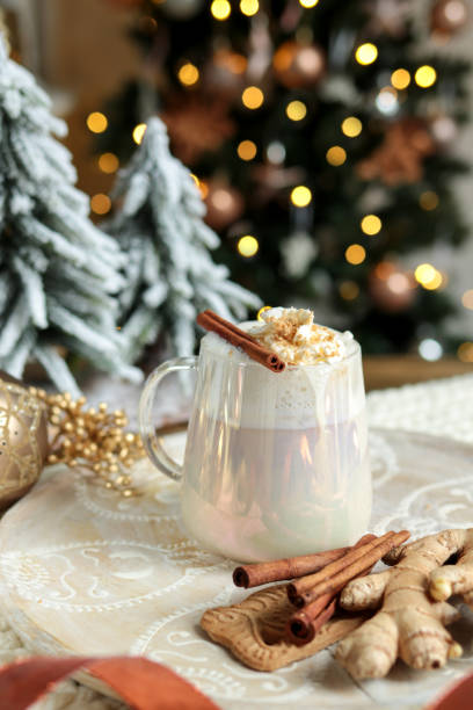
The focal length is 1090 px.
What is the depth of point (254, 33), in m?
1.456
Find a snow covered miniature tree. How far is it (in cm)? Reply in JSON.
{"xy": [167, 252], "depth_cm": 90.2}
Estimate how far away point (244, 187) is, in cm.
150.8
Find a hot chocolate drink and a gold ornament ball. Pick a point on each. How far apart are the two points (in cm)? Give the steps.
Hot chocolate drink: at (277, 443), depth ≈ 56.6 cm
Gold ornament ball: at (298, 64), depth ≈ 141.3 cm
Offset in the image plane ≈ 42.8 cm
Depth offset = 141.3 − 56.6 = 84.7 cm
Total distance = √(offset in the image plane² + depth offset²) = √(42.8² + 84.7²) = 94.9 cm
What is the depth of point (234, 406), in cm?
57.2
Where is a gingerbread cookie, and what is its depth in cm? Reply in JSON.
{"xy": [268, 630], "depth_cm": 52.0}
